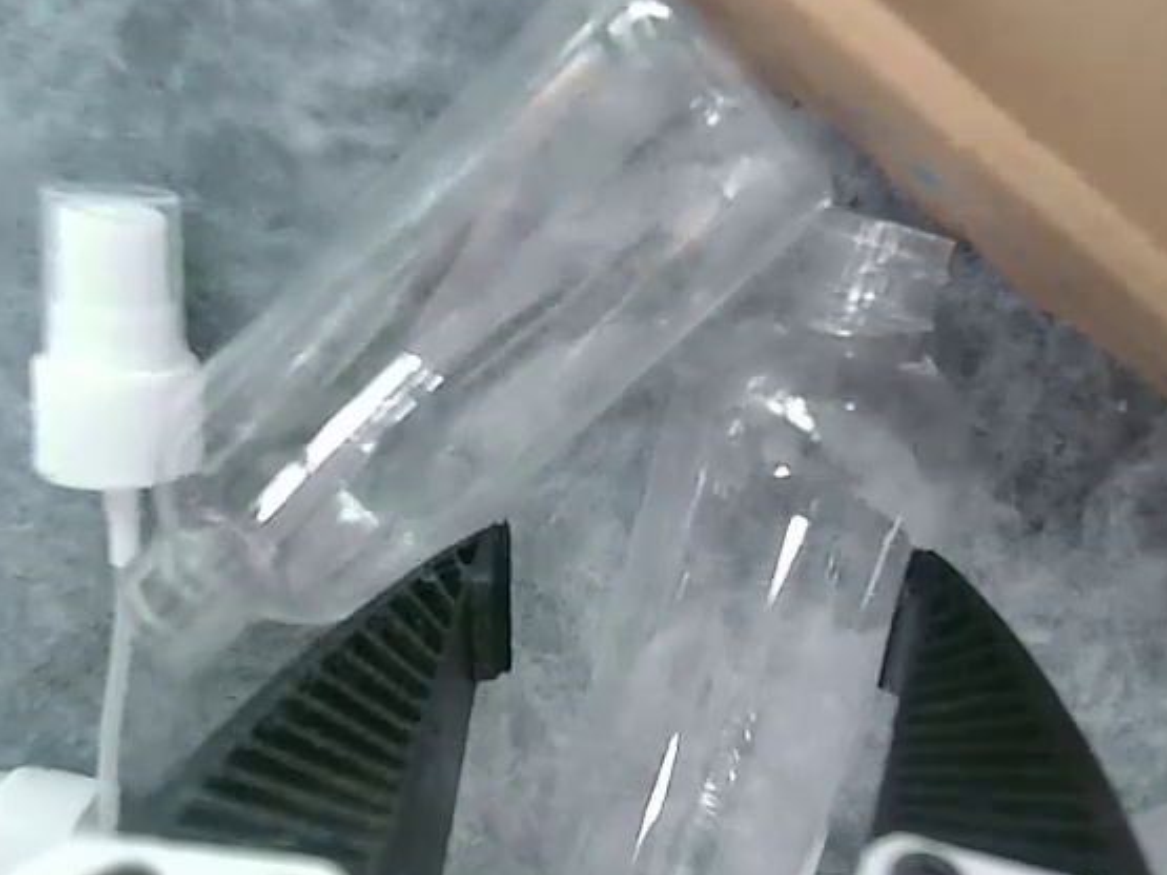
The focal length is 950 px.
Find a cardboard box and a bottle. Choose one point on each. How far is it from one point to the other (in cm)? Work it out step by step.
Cardboard box: at (1048, 68), depth: about 13.8 cm
Bottle: at (610, 179), depth: about 14.1 cm
Offset in the image plane: about 6.5 cm
Depth offset = 14.1 - 13.8 = 0.3 cm
Total distance = sqrt(offset in the image plane^2 + depth offset^2) = sqrt(6.5^2 + 0.3^2) = 6.5 cm
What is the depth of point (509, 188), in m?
0.141
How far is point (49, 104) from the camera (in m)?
0.144
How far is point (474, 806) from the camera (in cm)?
18.1
